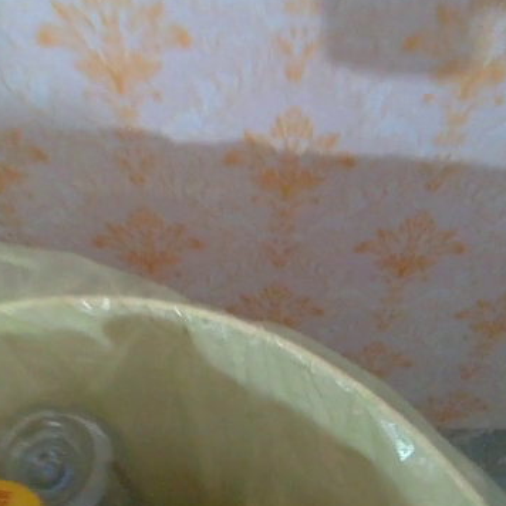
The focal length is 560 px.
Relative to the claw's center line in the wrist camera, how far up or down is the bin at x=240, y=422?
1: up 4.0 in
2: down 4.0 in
2
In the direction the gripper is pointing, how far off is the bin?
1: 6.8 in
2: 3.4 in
2
